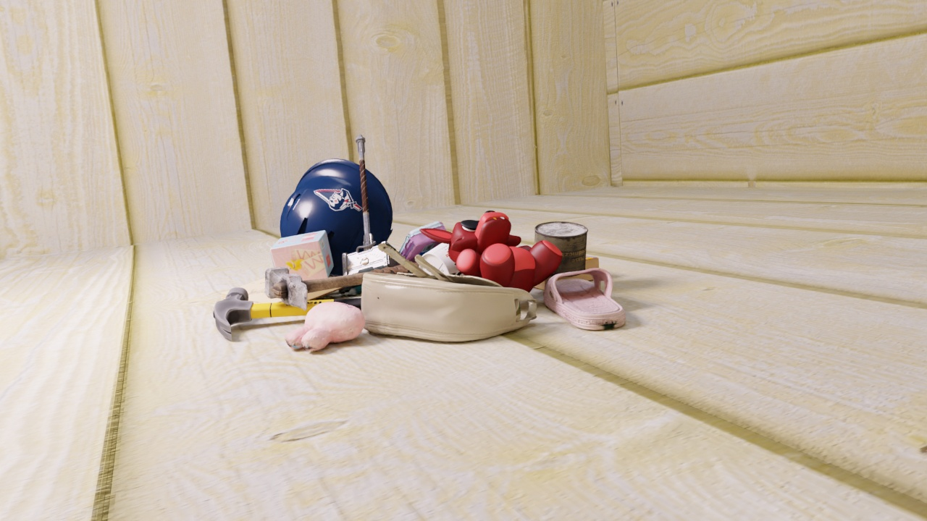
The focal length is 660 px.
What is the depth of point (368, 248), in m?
1.29
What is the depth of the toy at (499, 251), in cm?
108.1
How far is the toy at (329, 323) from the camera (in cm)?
94.0
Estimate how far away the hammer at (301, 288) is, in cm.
113.7
